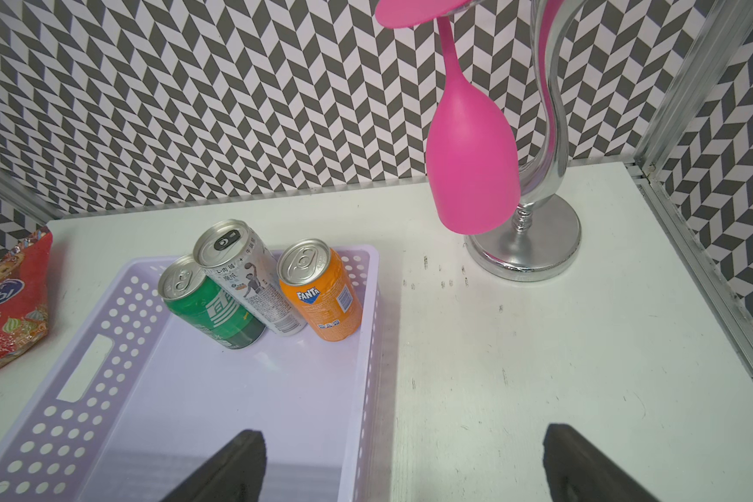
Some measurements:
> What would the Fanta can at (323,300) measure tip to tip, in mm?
about 124 mm
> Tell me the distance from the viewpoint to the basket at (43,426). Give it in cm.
about 29.5 cm
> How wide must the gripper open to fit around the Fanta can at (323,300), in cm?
about 6.1 cm
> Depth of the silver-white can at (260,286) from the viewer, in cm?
about 29.6 cm
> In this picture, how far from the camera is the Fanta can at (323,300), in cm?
about 28.9 cm
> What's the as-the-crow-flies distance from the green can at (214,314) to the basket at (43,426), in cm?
about 19.5 cm
